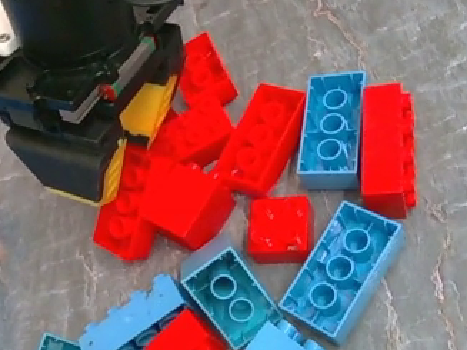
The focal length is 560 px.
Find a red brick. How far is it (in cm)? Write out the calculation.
Location: (177, 203)
Opposite edges: (146, 183), (224, 222)
Span in the image = √((224 - 146)² + (222 - 183)²) = 87 px
Physical span ≈ 5.1 cm
Distance = focal length × physical span / span in the image = 560 × 5.1 / 87 = 32.8 cm
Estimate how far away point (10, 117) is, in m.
0.280
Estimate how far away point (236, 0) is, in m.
0.408
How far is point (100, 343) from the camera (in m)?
0.303
